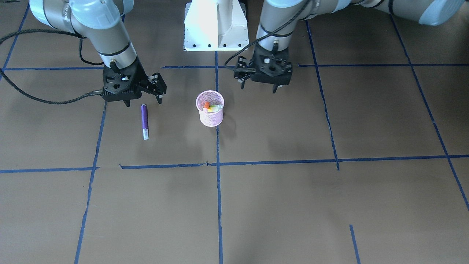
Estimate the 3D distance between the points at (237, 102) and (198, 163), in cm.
27.0
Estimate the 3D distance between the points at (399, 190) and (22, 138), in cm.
125.7
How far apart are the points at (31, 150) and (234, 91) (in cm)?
70.7
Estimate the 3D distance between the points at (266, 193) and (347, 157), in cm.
30.7
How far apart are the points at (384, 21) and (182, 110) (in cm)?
98.8
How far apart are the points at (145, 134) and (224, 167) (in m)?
0.29
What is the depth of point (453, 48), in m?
1.10
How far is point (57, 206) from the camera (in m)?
0.76
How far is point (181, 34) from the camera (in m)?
1.05
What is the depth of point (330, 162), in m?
0.85
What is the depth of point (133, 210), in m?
0.76
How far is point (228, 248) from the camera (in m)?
0.73
